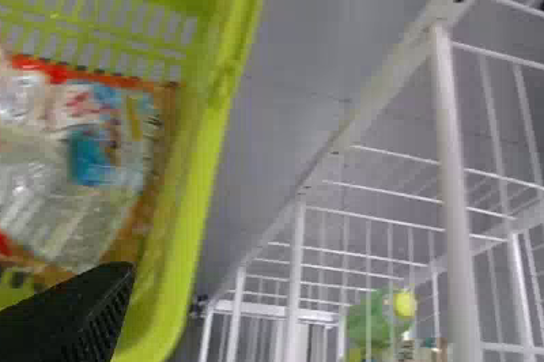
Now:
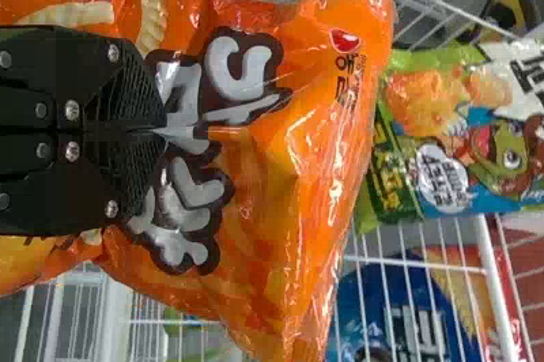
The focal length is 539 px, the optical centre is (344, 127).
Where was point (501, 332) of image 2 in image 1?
out of view
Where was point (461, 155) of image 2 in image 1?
out of view
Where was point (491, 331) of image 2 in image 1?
out of view
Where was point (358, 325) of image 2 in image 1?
out of view
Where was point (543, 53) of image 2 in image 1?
out of view
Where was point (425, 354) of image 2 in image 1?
out of view
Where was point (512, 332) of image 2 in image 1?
out of view
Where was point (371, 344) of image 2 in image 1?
out of view
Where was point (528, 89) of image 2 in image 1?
out of view
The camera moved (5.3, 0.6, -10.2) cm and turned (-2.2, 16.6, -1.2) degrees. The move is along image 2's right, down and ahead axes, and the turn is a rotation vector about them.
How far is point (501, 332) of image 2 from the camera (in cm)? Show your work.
Same point in image 1: out of view, so can't triangulate
Depth ≈ 43.4 cm
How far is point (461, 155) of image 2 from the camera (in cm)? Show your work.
Same point in image 1: out of view, so can't triangulate
Depth ≈ 38.3 cm
